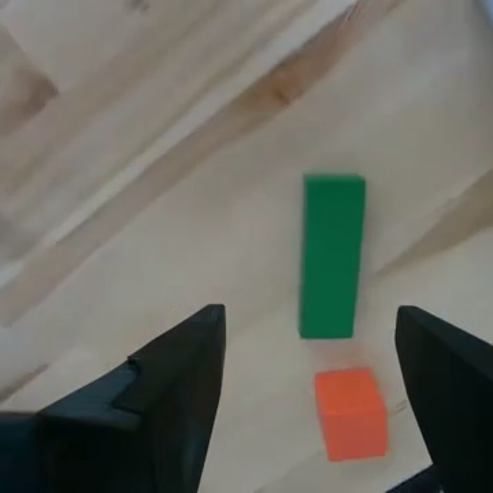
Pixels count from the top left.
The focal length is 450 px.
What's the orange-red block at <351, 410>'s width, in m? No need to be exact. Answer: approx. 0.03 m
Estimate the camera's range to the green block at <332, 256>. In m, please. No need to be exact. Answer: approx. 0.20 m
